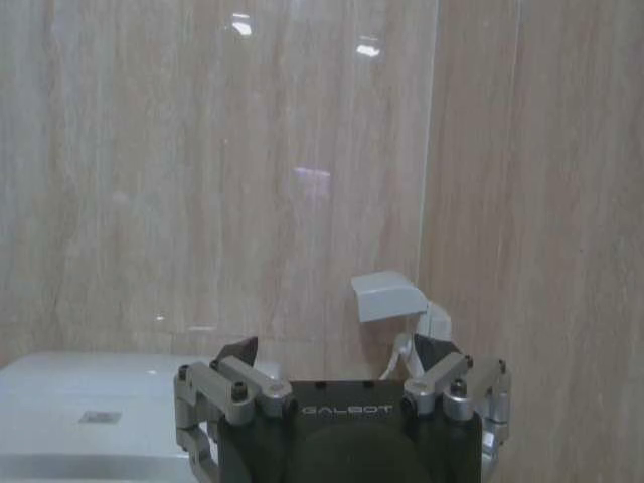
how much farther point (492, 182) is than point (578, 321): 135mm.
Euclidean distance point (525, 356) to point (494, 326): 56mm.
point (84, 414) camera range: 373mm.
